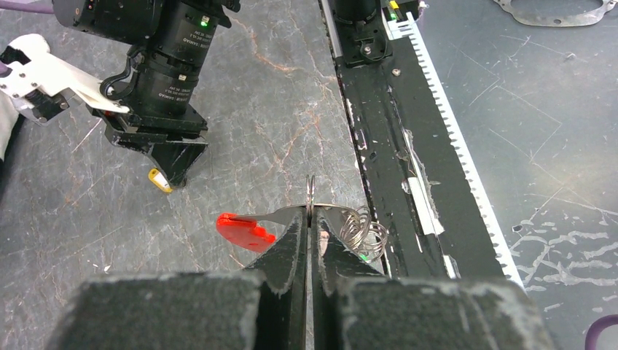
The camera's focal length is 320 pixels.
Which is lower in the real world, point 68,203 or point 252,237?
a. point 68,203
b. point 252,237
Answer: a
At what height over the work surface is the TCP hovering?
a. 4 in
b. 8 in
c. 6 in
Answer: b
